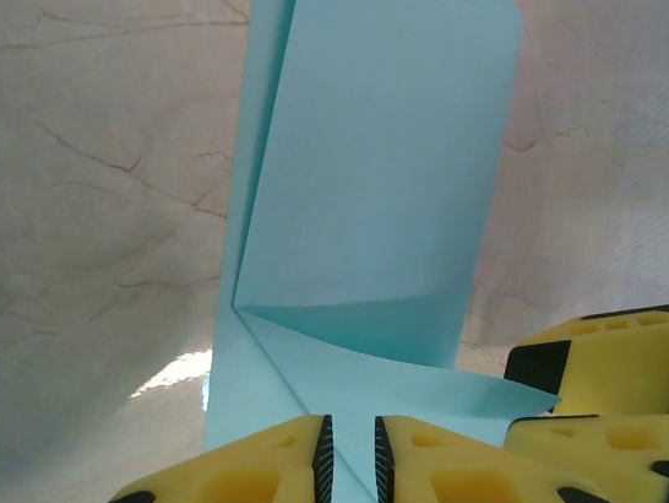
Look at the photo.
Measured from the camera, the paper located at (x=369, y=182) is 13.3 centimetres away.
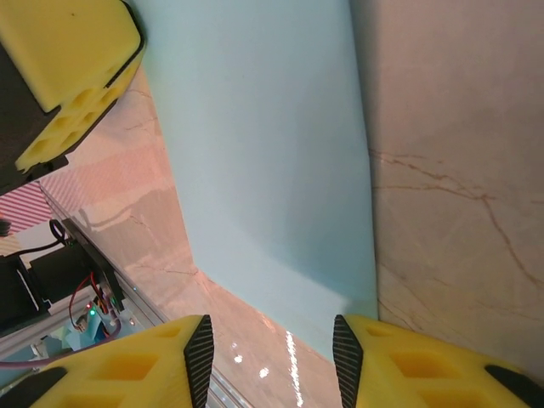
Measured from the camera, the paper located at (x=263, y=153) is 9.2 centimetres away.
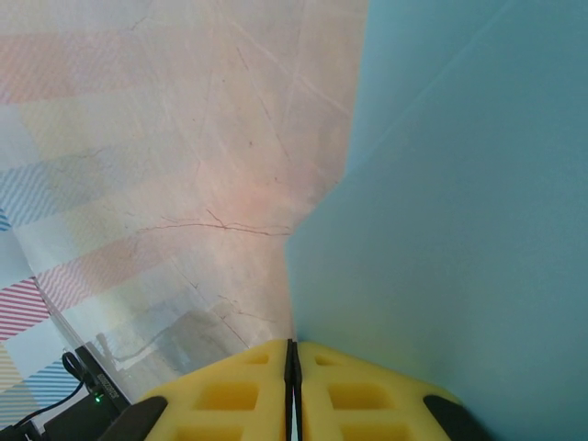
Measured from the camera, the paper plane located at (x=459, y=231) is 5.1 centimetres away.
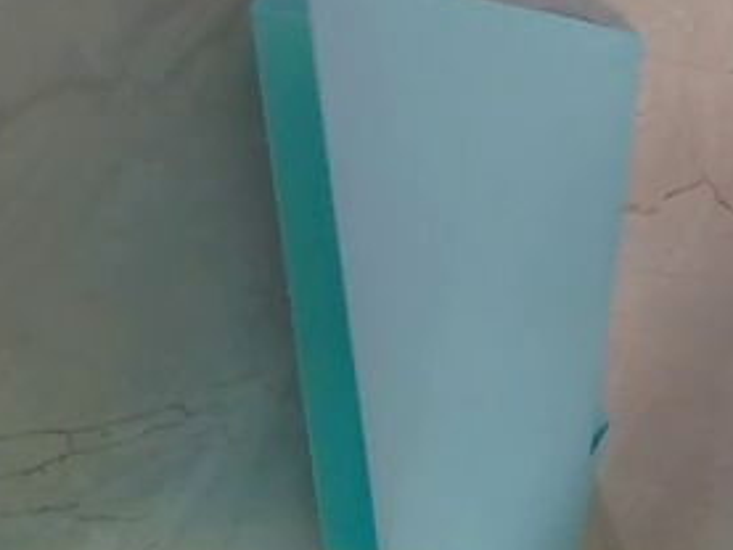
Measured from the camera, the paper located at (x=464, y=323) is 13.0 centimetres away.
